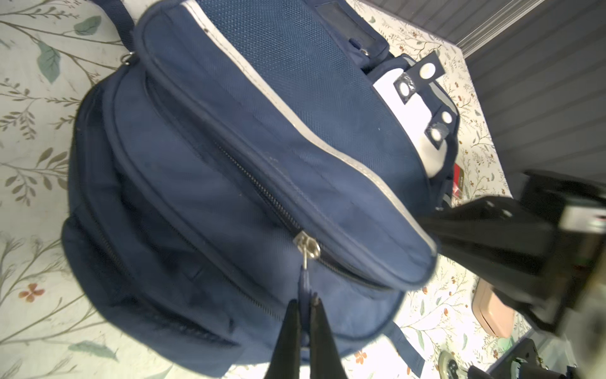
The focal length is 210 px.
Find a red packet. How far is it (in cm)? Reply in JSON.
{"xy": [461, 174], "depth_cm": 48.3}
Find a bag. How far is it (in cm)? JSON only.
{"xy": [243, 141], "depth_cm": 10.8}
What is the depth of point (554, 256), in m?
0.13
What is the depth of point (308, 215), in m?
0.11
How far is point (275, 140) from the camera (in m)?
0.12
